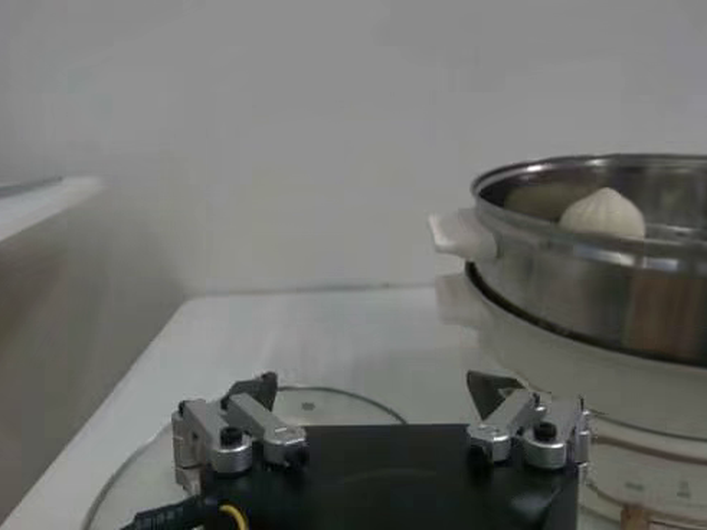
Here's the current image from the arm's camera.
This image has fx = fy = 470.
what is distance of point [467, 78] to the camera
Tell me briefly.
Roughly 24.8 in from the viewpoint.
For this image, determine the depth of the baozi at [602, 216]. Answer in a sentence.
That's 17.0 in.
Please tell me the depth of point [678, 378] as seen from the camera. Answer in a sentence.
It's about 10.7 in away.
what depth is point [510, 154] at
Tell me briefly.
About 26.2 in.
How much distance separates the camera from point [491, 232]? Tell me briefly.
About 13.8 in.
